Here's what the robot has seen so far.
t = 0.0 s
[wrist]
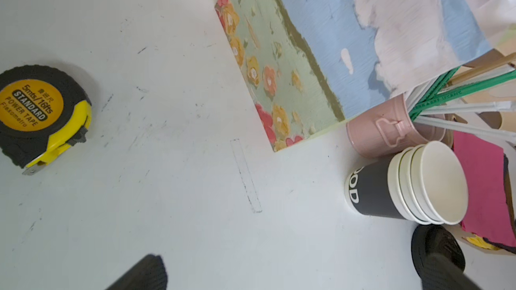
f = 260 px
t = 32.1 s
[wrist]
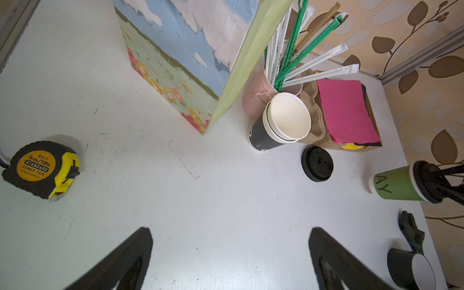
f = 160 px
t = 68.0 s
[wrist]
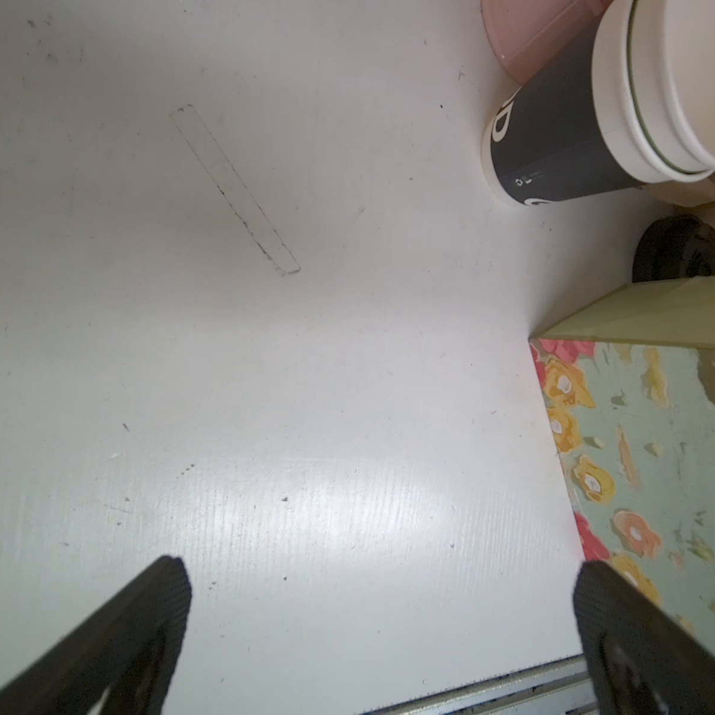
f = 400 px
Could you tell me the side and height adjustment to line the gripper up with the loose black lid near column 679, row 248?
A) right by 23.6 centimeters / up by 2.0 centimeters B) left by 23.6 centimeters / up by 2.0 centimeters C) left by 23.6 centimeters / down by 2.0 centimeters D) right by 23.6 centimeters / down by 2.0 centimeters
A
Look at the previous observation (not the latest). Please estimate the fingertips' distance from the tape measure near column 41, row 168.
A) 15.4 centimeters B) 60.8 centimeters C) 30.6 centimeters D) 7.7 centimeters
C
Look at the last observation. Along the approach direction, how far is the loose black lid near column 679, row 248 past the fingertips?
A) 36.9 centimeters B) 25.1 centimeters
B
